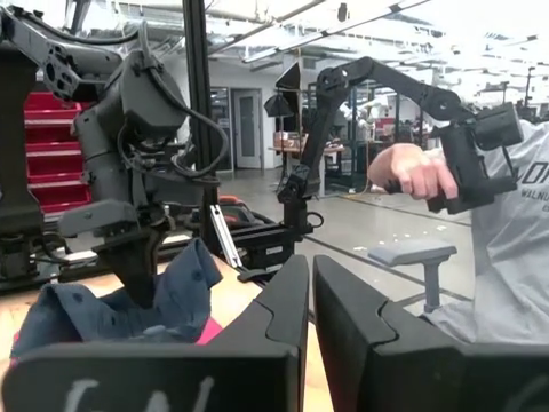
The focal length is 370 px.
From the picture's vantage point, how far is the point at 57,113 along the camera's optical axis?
138.16 inches

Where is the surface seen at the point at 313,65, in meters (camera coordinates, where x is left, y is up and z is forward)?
(-0.561, 1.992, 5.270)

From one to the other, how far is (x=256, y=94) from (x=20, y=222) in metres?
4.790

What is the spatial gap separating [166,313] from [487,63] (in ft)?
18.841

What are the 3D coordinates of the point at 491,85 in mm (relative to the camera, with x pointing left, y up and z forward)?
(-2913, 1622, 4925)

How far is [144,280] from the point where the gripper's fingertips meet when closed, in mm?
297

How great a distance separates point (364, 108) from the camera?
190.77 inches

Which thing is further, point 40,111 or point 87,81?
point 40,111

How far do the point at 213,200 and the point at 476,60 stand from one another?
5.320 metres

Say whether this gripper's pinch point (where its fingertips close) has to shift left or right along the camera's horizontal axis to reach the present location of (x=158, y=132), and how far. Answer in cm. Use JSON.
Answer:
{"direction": "left", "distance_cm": 11.6}

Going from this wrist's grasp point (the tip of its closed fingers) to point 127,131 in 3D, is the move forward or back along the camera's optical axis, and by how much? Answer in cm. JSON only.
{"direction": "forward", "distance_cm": 22.8}

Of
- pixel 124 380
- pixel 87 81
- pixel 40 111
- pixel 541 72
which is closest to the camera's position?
pixel 124 380

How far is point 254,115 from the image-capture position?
5.123 metres

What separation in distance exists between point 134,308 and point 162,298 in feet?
0.110

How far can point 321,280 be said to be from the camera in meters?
0.091

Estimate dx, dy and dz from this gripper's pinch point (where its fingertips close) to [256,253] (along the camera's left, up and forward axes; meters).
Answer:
(0.053, -0.093, 0.775)

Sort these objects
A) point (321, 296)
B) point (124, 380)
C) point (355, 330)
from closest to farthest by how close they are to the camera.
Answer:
point (124, 380) < point (355, 330) < point (321, 296)

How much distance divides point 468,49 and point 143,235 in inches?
223.40

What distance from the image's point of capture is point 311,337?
1.610ft

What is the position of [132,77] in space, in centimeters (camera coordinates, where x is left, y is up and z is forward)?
(12.3, 11.1, 31.9)

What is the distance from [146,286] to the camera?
0.368 m

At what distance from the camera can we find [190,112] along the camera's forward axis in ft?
1.184

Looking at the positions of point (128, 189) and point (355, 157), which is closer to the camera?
point (128, 189)

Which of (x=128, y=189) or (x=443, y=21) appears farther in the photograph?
(x=443, y=21)

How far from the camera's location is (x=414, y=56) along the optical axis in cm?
506.0

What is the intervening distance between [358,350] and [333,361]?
0.019 meters

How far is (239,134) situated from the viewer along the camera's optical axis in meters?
5.161
